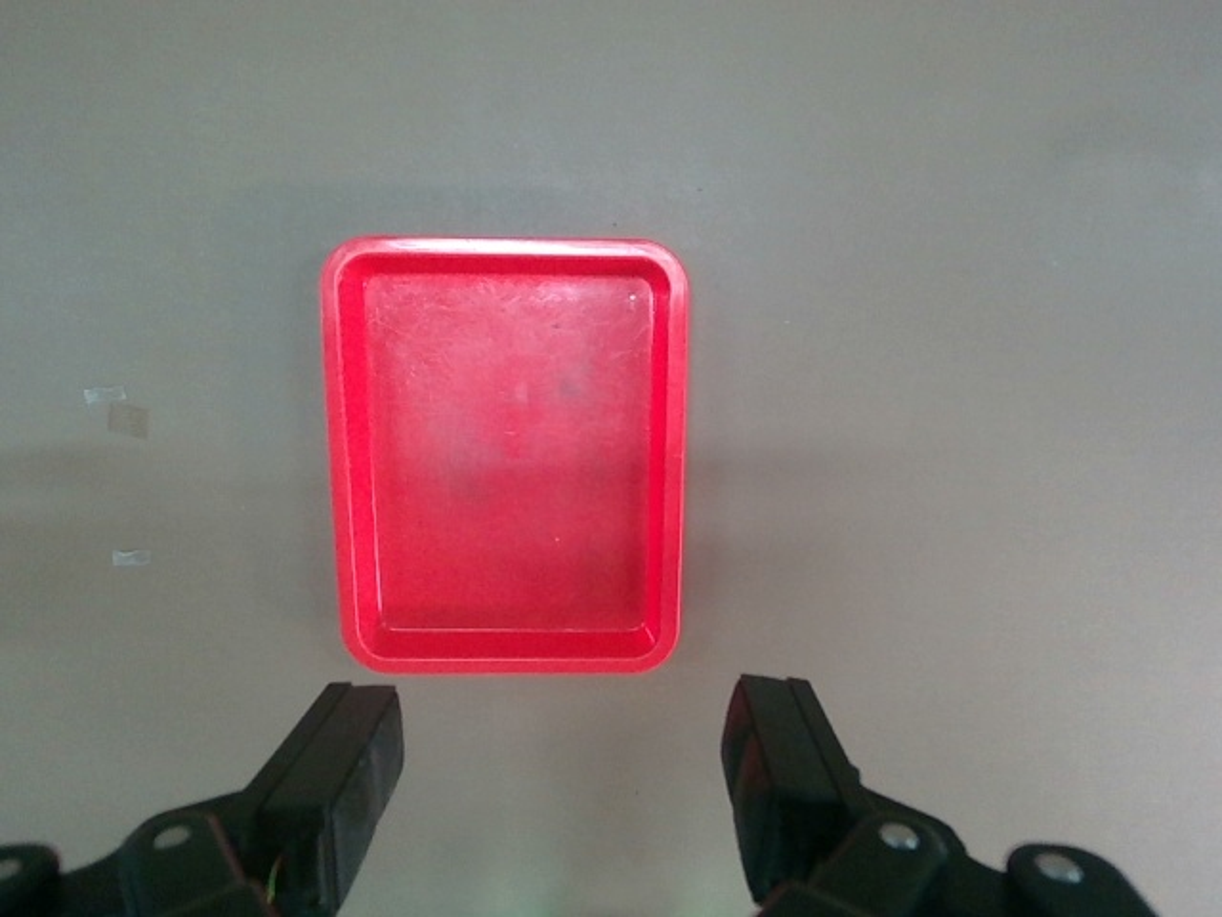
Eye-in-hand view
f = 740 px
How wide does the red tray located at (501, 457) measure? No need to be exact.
26 cm
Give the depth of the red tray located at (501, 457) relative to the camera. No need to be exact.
58 cm
